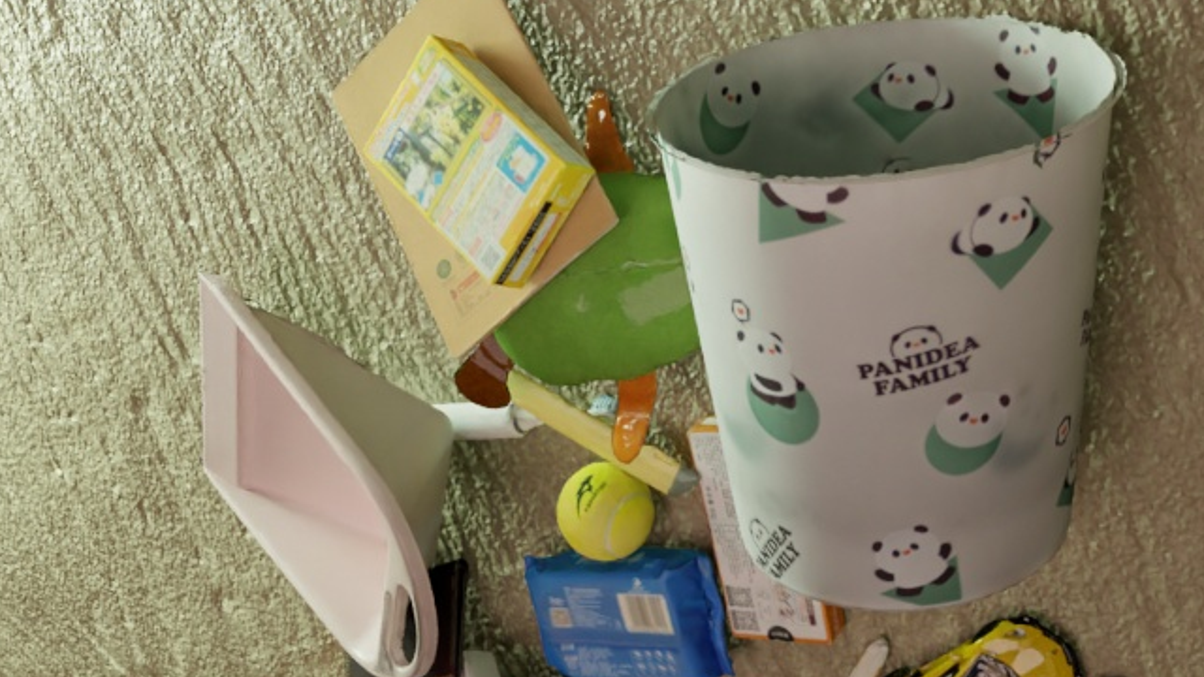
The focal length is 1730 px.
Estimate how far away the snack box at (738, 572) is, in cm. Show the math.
Edge pixels: (688, 429), (831, 642)
True size across the line of sight ≈ 16.6 cm
Apparent size = √((831 − 688)² + (642 − 429)²) = 257 px
Distance = focal length × true size / apparent size = 1730 × 16.6 / 257 = 111.7 cm
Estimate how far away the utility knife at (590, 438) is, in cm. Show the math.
Edge pixels: (505, 383), (691, 487)
True size across the line of sight ≈ 13.9 cm
Apparent size = √((691 − 505)² + (487 − 383)²) = 213 px
Distance = focal length × true size / apparent size = 1730 × 13.9 / 213 = 112.9 cm
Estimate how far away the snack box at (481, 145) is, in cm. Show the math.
Edge pixels: (396, 89), (556, 236)
True size across the line of sight ≈ 12.9 cm
Apparent size = √((556 − 396)² + (236 − 89)²) = 217 px
Distance = focal length × true size / apparent size = 1730 × 12.9 / 217 = 102.8 cm
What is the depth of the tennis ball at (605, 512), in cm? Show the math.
Edge pixels: (605, 461), (605, 561)
True size across the line of sight ≈ 6.6 cm
Apparent size = 561 − 461 = 100 px
Distance = focal length × true size / apparent size = 1730 × 6.6 / 100 = 114.2 cm
